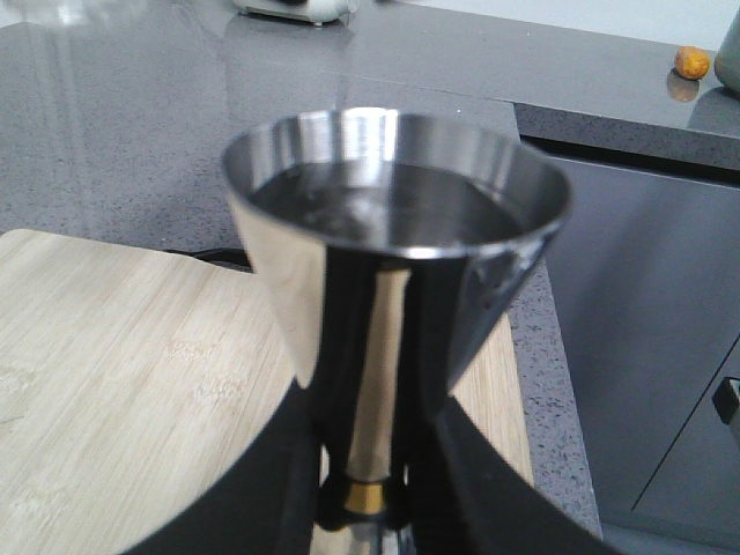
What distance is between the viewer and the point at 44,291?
27.9cm

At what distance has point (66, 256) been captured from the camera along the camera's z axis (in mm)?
305

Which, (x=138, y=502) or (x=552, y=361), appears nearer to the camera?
(x=138, y=502)

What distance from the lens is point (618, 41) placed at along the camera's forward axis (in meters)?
1.137

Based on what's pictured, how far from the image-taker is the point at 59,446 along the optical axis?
211 millimetres

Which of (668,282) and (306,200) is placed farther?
(668,282)

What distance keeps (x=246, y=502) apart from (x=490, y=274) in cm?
4.0

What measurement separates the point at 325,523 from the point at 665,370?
37.86 inches

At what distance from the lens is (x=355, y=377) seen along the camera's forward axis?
0.075 metres

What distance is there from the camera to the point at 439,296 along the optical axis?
0.066 m

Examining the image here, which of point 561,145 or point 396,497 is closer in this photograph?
point 396,497

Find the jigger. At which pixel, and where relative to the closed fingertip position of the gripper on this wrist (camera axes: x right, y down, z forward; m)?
[393, 301], offset (0.003, -0.028, -0.051)

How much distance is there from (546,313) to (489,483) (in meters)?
0.287

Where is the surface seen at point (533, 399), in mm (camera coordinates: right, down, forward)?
(81, 72, 285)

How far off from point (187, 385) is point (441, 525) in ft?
0.633

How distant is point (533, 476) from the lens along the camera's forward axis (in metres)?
0.246

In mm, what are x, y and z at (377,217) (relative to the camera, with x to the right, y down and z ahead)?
(1, -6, 99)

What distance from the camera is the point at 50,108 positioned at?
0.517 meters
